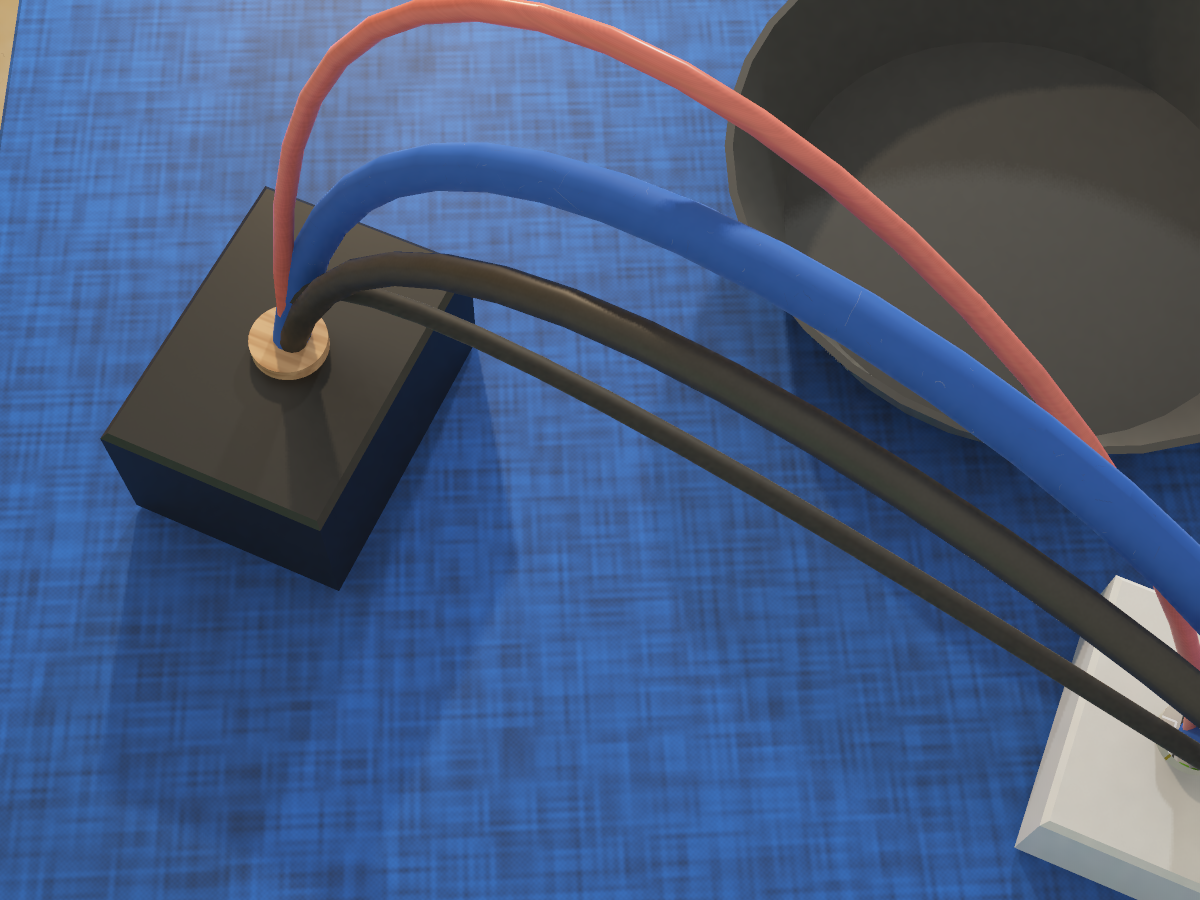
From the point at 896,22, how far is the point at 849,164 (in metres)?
0.07

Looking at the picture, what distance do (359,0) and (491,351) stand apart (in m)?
0.27

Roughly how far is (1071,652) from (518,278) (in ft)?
0.89

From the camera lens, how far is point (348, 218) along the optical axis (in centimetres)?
45.8

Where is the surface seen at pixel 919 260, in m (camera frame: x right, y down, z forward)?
(0.071, -0.042, 0.353)

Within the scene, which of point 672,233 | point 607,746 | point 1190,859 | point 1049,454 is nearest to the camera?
point 1049,454

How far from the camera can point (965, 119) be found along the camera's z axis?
0.64 meters

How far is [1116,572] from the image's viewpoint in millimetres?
559

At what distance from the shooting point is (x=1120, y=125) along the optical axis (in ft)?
2.11

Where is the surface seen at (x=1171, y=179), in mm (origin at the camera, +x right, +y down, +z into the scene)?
(227, -108, 632)

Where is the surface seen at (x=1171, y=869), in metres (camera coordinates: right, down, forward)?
(0.172, 0.126, 0.479)

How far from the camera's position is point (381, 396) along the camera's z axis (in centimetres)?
52.0

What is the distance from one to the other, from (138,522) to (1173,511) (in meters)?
0.37

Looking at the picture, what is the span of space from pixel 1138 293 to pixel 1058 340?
4.0 centimetres

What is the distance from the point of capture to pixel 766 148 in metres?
0.61

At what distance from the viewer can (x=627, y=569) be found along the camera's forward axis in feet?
1.82

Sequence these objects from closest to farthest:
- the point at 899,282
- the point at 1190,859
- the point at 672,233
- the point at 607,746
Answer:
1. the point at 672,233
2. the point at 1190,859
3. the point at 607,746
4. the point at 899,282

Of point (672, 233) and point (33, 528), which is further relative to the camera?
point (33, 528)

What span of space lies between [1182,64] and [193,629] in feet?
1.46

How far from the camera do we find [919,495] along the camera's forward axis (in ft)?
1.05

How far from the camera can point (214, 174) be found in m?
0.62

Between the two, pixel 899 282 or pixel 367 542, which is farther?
pixel 899 282
